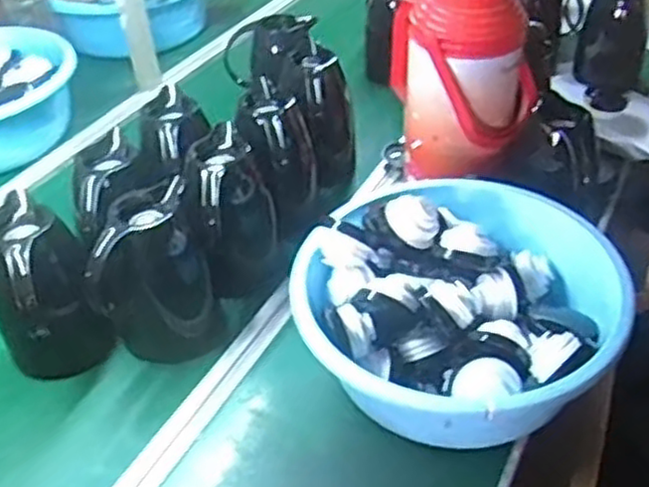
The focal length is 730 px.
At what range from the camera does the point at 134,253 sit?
0.850 metres

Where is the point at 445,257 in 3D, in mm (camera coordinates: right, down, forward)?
(143, 17, 855)

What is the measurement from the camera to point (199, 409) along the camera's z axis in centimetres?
86.1

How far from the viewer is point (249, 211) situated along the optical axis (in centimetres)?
96.3

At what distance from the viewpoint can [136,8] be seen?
1.395 m

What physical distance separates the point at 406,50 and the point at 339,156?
245 millimetres

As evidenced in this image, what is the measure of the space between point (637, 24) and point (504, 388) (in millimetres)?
989

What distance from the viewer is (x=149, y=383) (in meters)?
0.937

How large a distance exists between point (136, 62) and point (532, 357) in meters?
1.015

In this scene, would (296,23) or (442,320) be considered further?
(296,23)

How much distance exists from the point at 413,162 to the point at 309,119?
16.7cm

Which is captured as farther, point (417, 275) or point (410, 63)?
point (410, 63)

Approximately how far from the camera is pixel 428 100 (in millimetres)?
997

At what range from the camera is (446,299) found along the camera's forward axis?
32.05 inches

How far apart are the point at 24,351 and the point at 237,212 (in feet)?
1.025

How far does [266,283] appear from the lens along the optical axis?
1008 mm

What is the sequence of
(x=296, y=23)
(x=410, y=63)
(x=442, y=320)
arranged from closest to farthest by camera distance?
1. (x=442, y=320)
2. (x=410, y=63)
3. (x=296, y=23)

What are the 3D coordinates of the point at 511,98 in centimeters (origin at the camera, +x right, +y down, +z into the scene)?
(26.1, -20.2, 101.1)

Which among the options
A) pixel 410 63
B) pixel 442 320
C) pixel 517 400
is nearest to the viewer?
pixel 517 400

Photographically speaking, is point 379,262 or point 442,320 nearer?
point 442,320

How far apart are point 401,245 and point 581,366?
244 mm

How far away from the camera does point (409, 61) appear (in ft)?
3.286

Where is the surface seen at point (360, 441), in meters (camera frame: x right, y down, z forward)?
(0.040, 0.219, 0.806)
